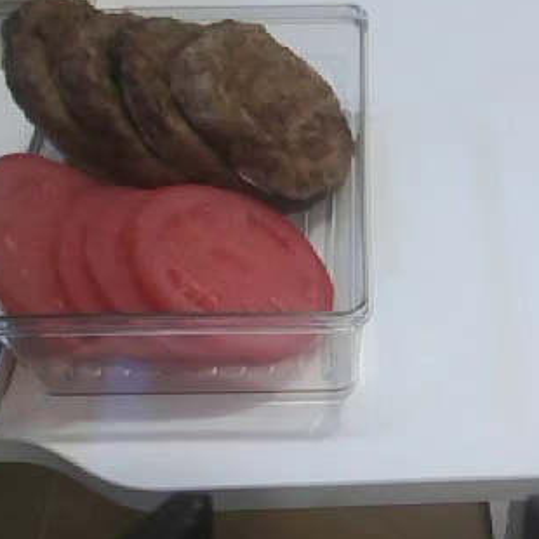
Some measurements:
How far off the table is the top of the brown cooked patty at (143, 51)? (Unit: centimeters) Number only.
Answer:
6.9
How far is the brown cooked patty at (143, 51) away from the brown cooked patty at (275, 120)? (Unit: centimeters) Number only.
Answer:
5.9
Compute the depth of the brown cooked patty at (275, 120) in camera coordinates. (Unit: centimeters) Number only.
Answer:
36.5
